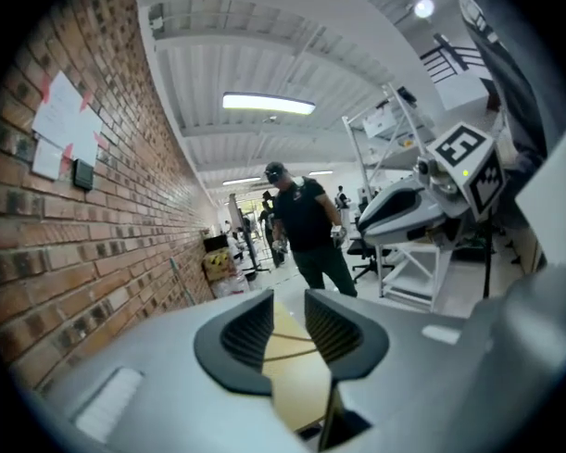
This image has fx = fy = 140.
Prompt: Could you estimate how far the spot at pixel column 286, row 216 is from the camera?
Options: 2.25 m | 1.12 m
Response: 1.12 m

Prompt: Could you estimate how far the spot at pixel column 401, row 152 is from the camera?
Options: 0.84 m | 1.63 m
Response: 0.84 m

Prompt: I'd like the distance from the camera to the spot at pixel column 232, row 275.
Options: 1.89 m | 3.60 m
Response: 1.89 m

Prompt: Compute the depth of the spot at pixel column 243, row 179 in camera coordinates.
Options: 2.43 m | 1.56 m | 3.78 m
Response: 3.78 m

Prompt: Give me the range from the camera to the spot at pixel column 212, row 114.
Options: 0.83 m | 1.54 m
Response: 1.54 m

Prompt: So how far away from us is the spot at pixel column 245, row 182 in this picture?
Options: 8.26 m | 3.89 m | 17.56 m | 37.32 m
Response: 3.89 m

